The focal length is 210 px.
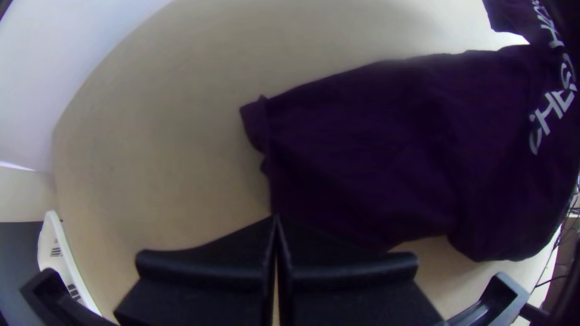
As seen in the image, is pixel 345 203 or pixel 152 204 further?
pixel 152 204

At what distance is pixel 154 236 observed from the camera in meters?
0.167

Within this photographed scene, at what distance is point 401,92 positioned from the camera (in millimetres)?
141

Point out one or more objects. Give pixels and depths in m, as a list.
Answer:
- shirt (374,156): 0.140 m

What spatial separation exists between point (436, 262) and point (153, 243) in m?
0.267

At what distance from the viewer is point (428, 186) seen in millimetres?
130

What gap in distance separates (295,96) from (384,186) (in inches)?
3.70

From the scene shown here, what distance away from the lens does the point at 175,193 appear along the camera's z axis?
0.549ft

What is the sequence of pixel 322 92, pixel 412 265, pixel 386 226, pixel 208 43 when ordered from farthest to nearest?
pixel 208 43, pixel 322 92, pixel 386 226, pixel 412 265

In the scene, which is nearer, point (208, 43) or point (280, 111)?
point (280, 111)

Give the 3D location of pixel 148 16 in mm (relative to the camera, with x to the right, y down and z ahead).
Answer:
(-186, -222, 203)

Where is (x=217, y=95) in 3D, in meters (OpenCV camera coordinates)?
(-0.051, -0.063, 0.171)

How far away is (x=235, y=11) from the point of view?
17.9cm

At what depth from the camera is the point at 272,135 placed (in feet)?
0.482

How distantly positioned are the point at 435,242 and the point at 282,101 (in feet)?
0.592

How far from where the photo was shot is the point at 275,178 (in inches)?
5.68

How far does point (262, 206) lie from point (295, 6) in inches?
7.93

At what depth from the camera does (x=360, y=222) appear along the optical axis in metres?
0.135
